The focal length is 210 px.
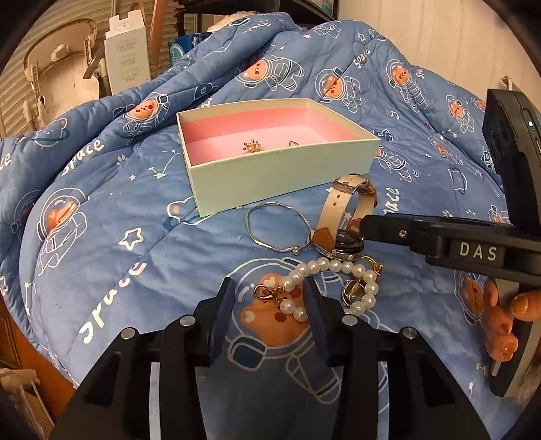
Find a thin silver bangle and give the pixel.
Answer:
(277, 226)

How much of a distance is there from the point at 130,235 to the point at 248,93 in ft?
0.955

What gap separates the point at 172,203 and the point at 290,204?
4.21 inches

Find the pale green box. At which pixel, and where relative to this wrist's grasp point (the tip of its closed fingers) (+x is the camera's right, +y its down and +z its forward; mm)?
(281, 172), offset (9, -81, 39)

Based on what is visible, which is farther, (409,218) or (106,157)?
(106,157)

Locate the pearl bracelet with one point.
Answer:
(333, 281)

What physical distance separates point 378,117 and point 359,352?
1.439 ft

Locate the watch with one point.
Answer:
[341, 223]

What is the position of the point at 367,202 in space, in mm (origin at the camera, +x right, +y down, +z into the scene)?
(81, -21, 159)

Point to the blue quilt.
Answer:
[101, 237]

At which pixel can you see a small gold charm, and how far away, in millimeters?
[252, 146], 232 millimeters

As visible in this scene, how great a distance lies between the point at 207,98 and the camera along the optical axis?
30.4 centimetres

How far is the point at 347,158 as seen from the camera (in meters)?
0.191

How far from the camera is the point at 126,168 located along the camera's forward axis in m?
0.202

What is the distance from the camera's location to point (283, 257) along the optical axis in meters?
0.144

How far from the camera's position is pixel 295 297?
0.122 m

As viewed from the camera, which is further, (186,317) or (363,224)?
(363,224)

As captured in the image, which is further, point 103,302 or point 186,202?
point 186,202

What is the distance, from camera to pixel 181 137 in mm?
162

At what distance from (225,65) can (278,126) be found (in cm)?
15.9

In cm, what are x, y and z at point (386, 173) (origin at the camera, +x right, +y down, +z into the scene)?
(14.9, -7.0, 23.1)

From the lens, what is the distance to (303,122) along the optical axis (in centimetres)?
30.6

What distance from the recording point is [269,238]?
0.155 m
